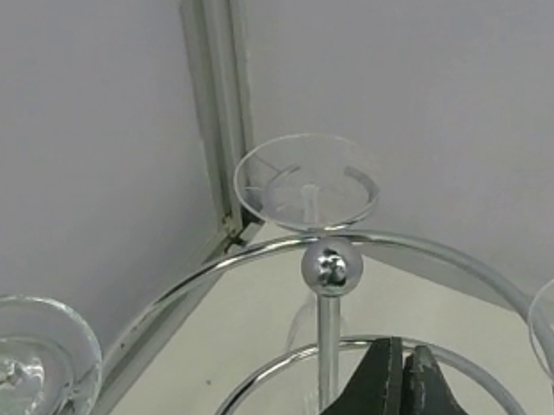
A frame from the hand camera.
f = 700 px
Prompt: How far from the camera would you say the point at x=91, y=349 is, in cm?
Response: 22.3 centimeters

Prompt: What's the distance to the point at x=171, y=50 from the camera position, in cm?
Response: 52.8 centimeters

Prompt: How far does the point at x=200, y=102 lie from the point of view of this shot, in cm?
Response: 57.2 centimeters

Prompt: Checking: how far is the point at x=43, y=95 from the point at x=171, y=50, in cm?
Response: 11.9 centimeters

